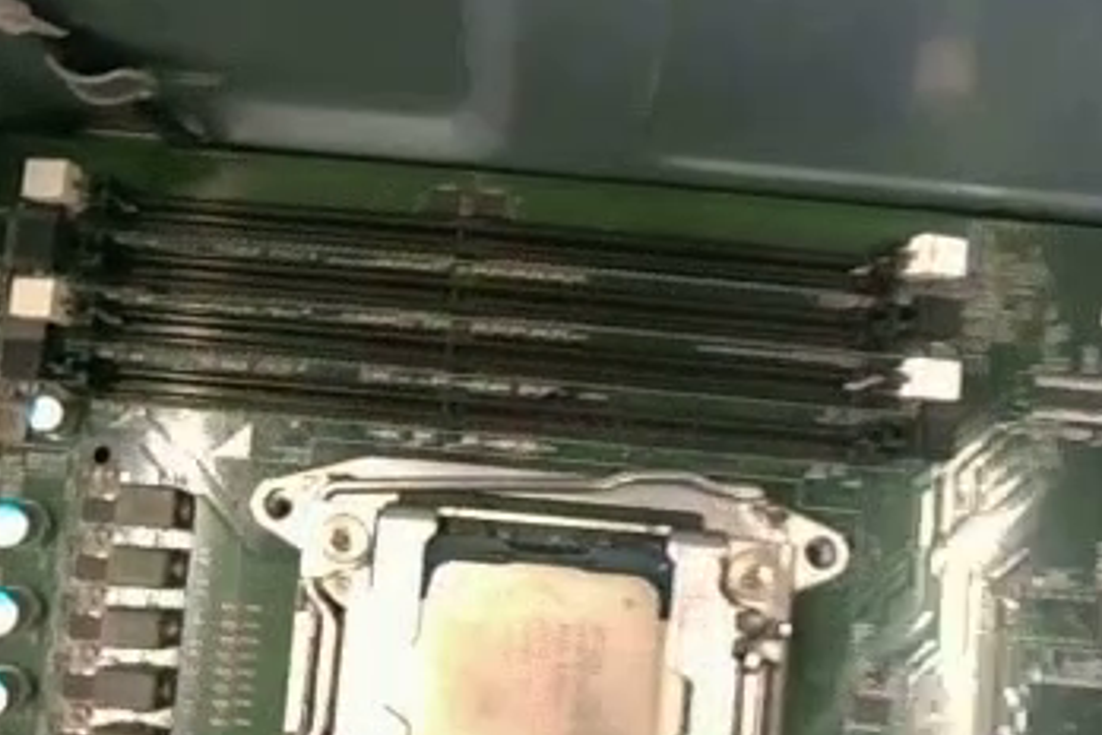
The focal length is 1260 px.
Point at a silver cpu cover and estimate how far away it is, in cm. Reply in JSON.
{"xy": [539, 660], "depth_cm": 20.8}
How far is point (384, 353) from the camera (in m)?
0.22
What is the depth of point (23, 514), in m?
0.21
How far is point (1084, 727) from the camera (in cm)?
21.5
